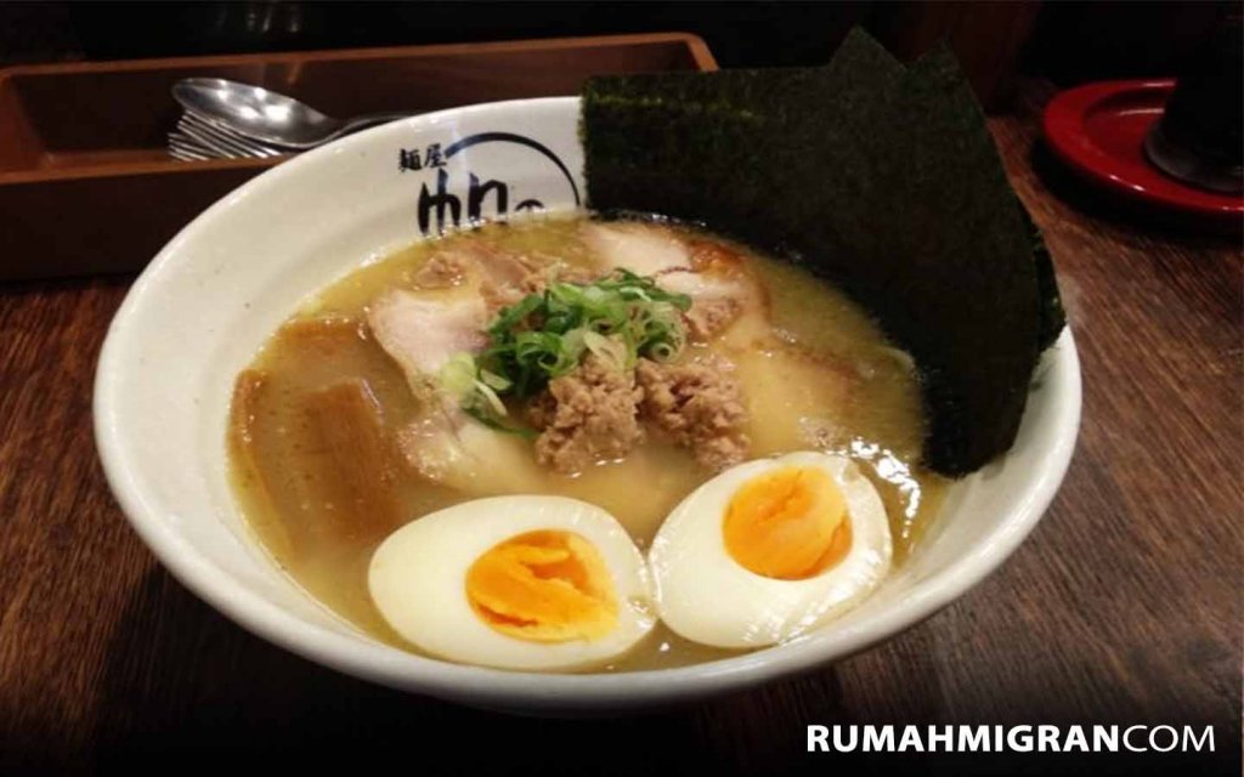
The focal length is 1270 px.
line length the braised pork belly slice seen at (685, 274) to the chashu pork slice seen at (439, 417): 79 millimeters.
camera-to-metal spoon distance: 372 millimeters.
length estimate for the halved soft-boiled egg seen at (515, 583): 53 millimeters.
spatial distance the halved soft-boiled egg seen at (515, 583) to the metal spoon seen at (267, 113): 200 millimeters.
